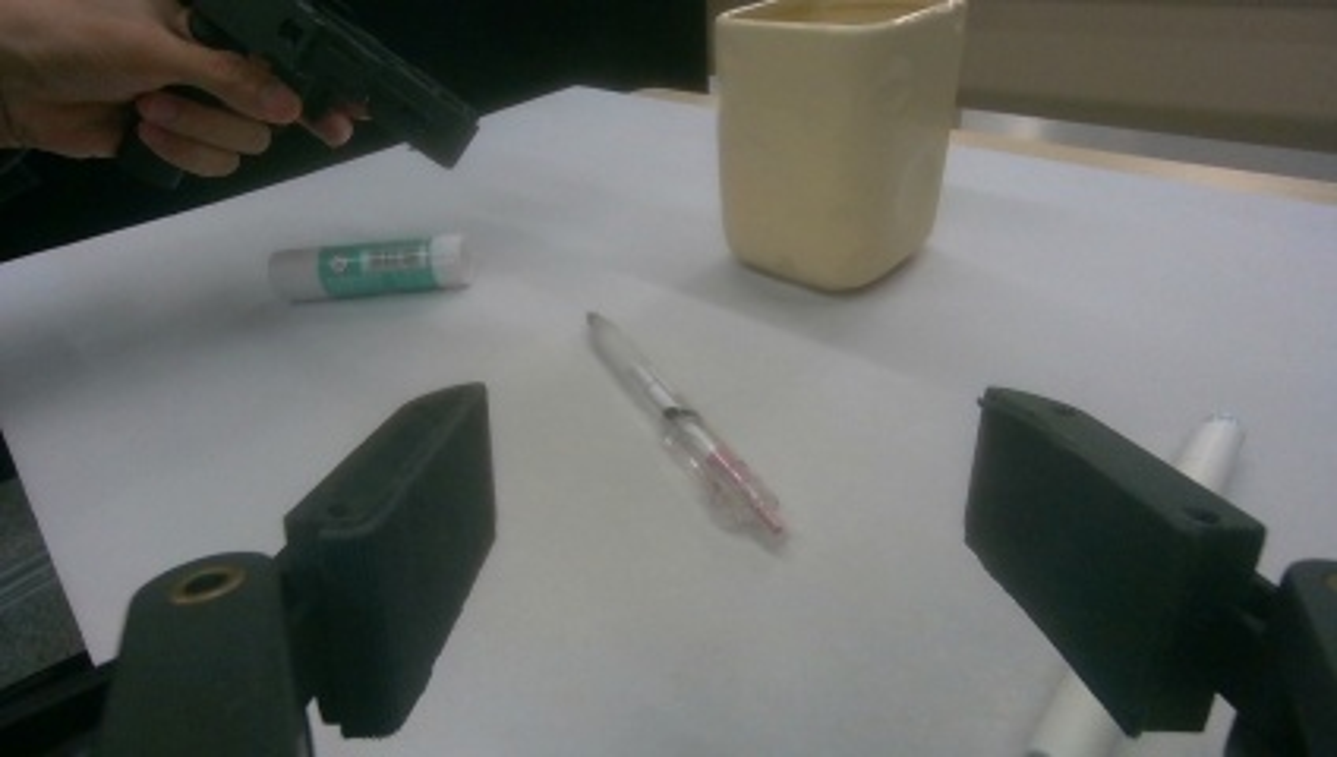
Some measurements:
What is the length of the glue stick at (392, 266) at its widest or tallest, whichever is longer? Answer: 101 millimetres.
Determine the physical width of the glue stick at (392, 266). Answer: 25 millimetres.
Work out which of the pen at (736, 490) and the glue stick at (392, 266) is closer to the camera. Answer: The pen.
